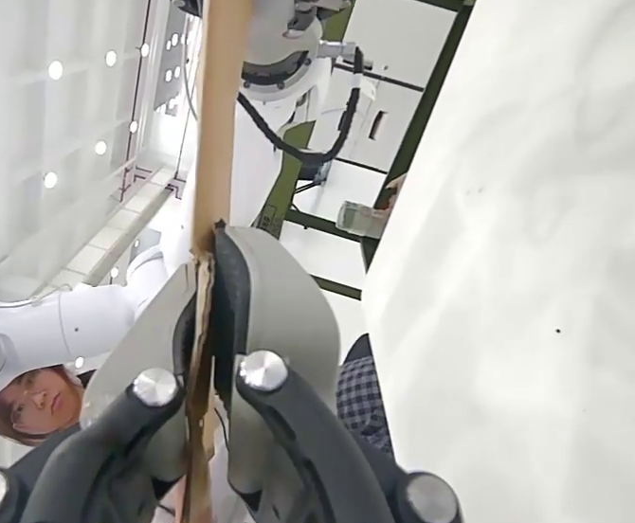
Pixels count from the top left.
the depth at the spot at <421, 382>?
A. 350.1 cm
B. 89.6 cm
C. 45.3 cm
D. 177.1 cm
C.
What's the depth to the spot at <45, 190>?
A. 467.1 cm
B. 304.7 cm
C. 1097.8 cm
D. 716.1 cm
A.
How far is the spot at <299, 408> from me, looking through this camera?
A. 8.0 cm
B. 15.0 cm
A.
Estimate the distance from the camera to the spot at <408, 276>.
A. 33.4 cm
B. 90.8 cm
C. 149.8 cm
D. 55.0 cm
D.
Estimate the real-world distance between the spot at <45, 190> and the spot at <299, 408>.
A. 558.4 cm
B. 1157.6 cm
A.
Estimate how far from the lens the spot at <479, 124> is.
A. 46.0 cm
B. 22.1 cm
A.
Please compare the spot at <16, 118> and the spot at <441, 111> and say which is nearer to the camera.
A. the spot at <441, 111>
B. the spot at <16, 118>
A.
